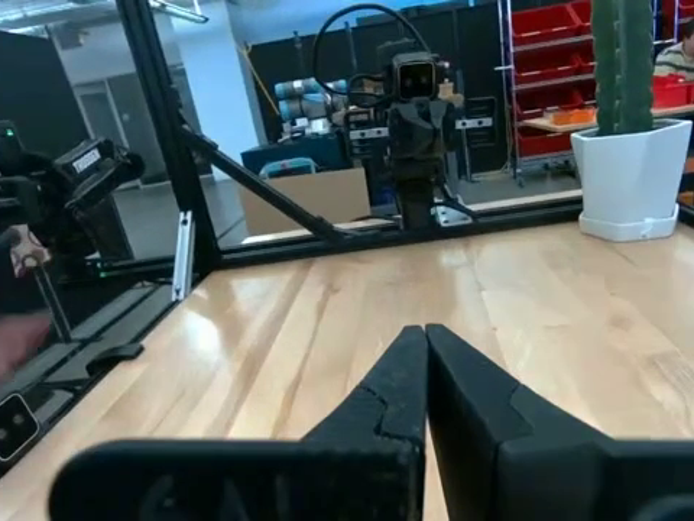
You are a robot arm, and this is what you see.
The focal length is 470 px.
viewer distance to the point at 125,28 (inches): 26.4
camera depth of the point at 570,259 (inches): 22.6
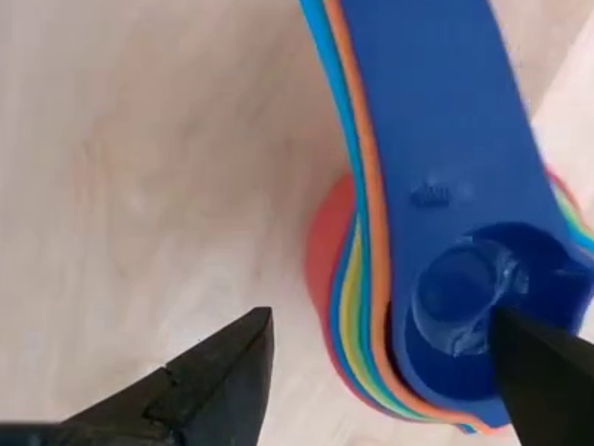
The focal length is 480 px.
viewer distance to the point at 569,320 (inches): 4.5
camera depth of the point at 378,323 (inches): 4.2
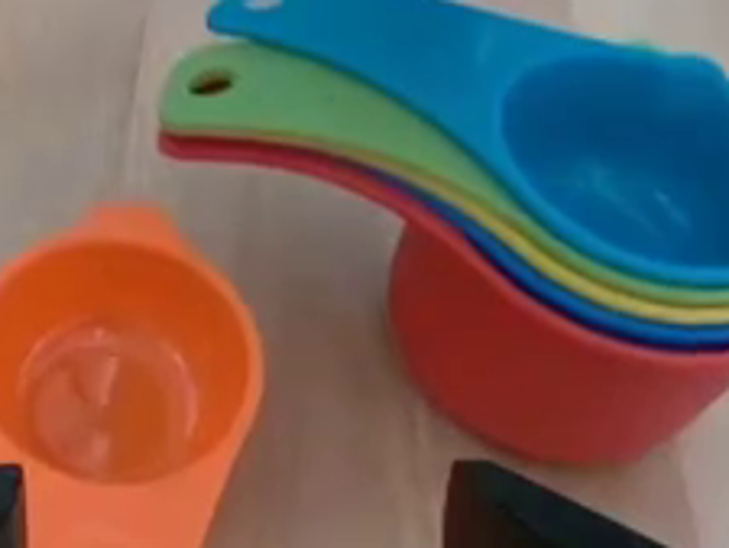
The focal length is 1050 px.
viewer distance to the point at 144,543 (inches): 7.3
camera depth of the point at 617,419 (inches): 9.3
